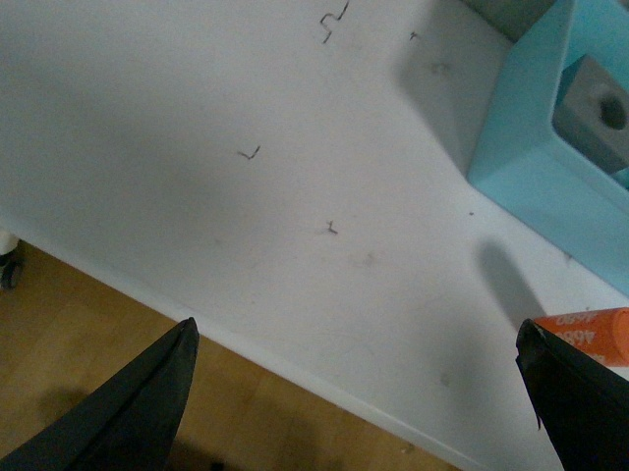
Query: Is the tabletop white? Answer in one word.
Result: Yes
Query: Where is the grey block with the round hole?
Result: The grey block is in the light blue box.
Query: Please tell me the depth of the cylinder at <585, 335> as seen from the camera. Answer in metres.
Result: 0.316
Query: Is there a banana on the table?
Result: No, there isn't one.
Query: The spot at <289, 234> or the spot at <411, 33>: which one is farther away from the camera?
Result: spot at <411, 33>
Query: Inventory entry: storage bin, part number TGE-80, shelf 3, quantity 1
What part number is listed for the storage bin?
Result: TGE-80
Query: Straight-line distance, the box at <531, 167> to the spot at <162, 244>, in metres?
Result: 0.308
